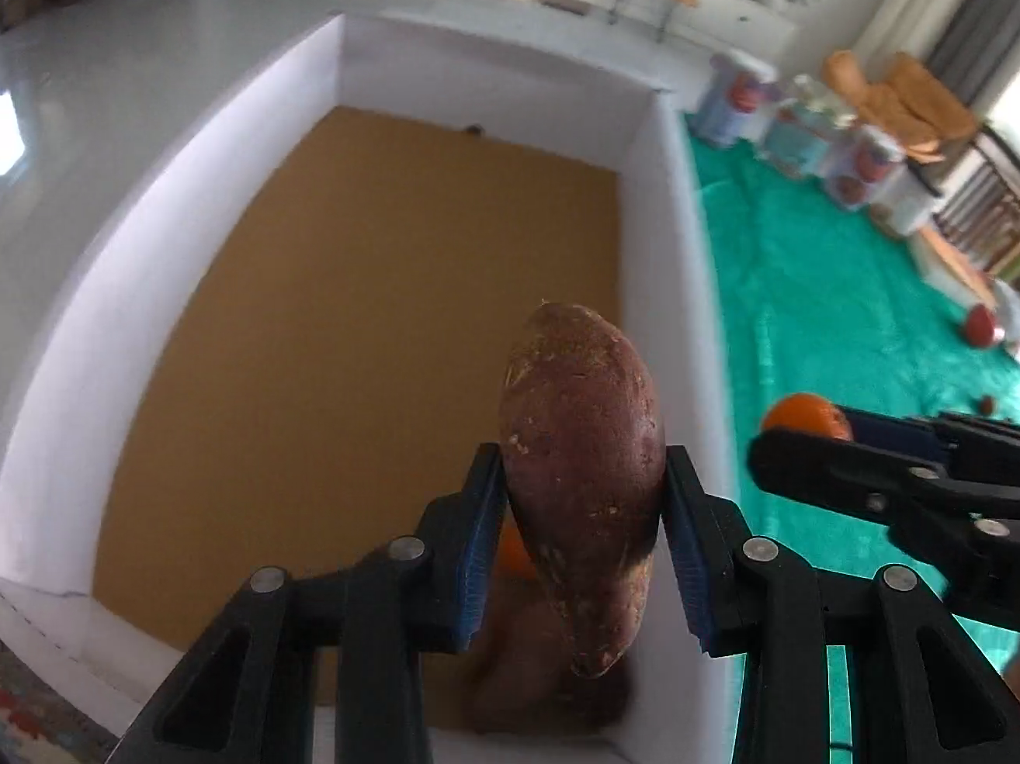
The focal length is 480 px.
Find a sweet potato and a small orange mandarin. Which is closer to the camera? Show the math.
Sweet potato: at (583, 445), depth ≈ 9.9 cm
Small orange mandarin: at (803, 410), depth ≈ 13.6 cm
Comparison: 9.9 < 13.6
Closer to the camera: sweet potato
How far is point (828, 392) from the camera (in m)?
0.37
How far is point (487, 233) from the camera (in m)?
0.34
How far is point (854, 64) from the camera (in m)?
1.72
